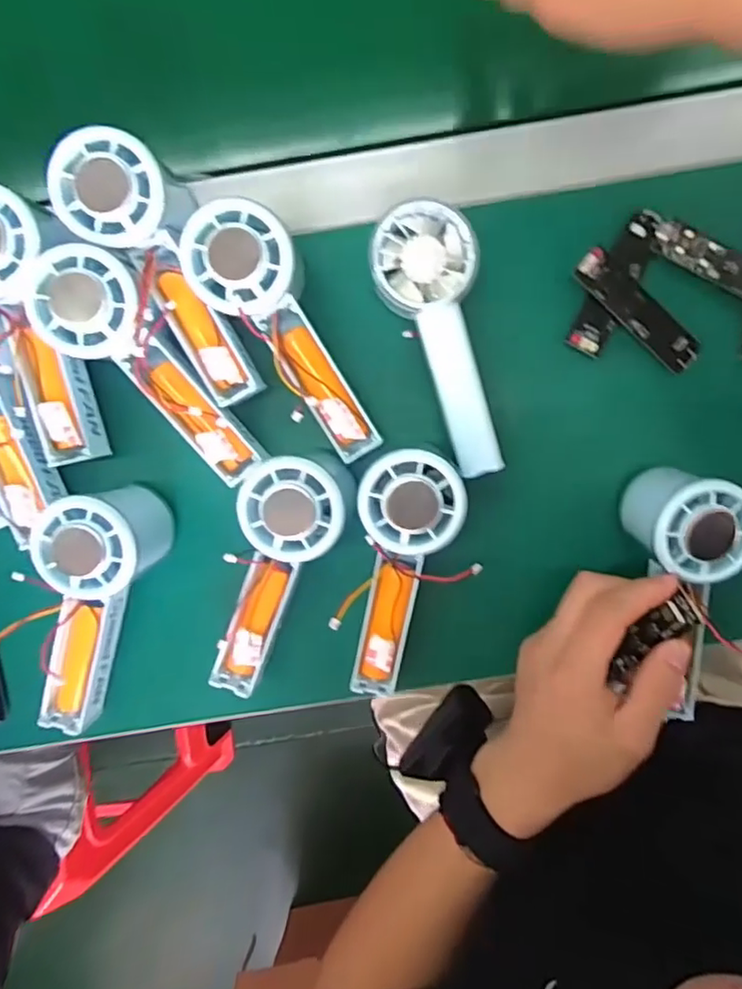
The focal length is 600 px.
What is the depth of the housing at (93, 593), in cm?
36.5
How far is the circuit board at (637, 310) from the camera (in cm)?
35.9
